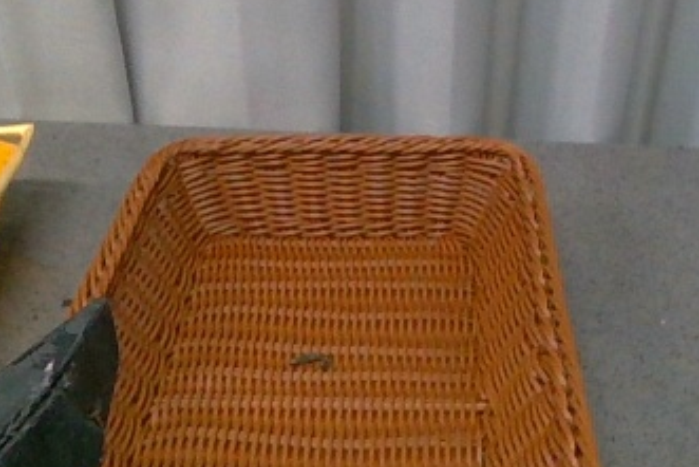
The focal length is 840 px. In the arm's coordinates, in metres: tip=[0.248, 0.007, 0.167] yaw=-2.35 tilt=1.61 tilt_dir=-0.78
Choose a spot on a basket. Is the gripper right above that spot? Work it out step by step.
Basket: at (569, 463)
Spot straight below the gripper: below the image
Offset right in the image ≈ 0.063 m
Offset up in the image ≈ 0.159 m
Image right, in the arm's axes = (cos(yaw), sin(yaw)) = (cos(-2.35), sin(-2.35)) = (-0.703, -0.711)
Image up, in the arm's axes = (-sin(yaw), cos(yaw)) = (0.711, -0.703)
Move = offset right × image right + offset up × image up = 0.063 × (-0.703, -0.711) + 0.159 × (0.711, -0.703) = (0.069, -0.157) m
Target = tip + move = (0.248, 0.007) + (0.069, -0.157) = (0.317, -0.150) m
Distance to move = √(0.069² + (-0.157)²) = 0.171 m
Lined up (within 0.02 m)? 0.171 ≥ 0.02, so no
